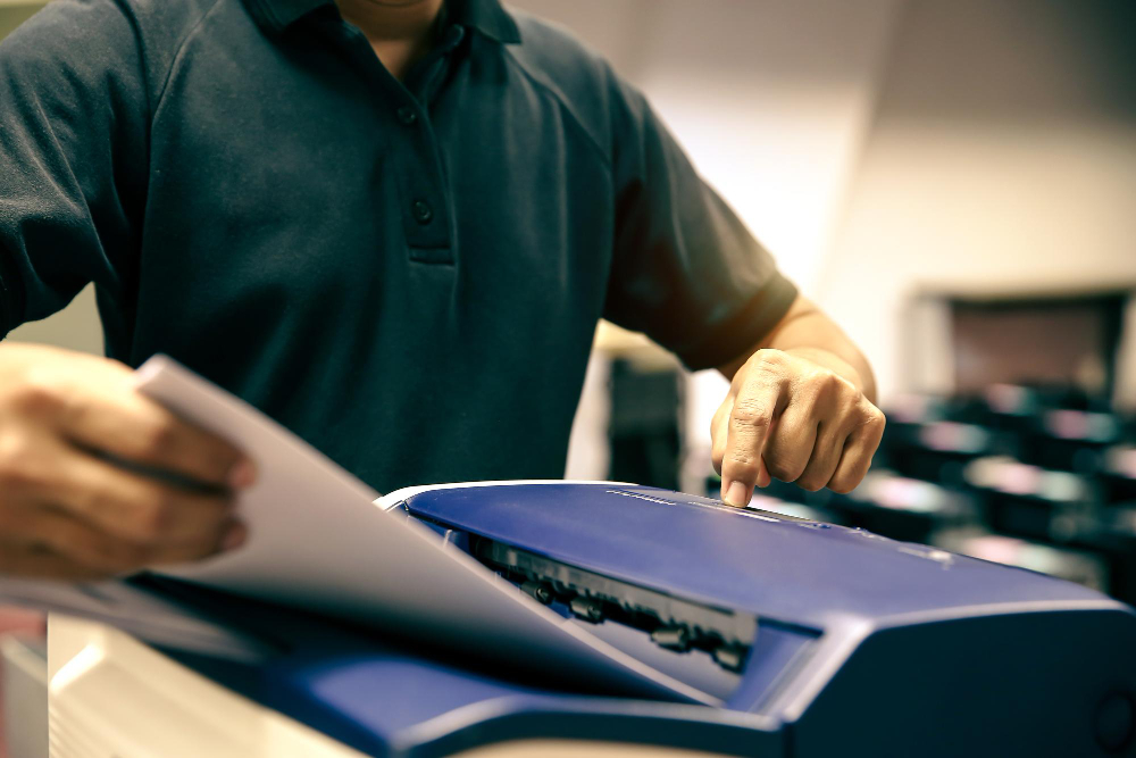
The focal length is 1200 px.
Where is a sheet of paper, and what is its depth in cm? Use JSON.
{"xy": [377, 556], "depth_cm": 53.6}
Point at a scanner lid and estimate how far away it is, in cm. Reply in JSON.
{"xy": [738, 556], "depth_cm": 64.7}
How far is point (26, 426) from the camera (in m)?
0.512
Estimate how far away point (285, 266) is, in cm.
93.3
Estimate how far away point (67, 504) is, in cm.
51.4
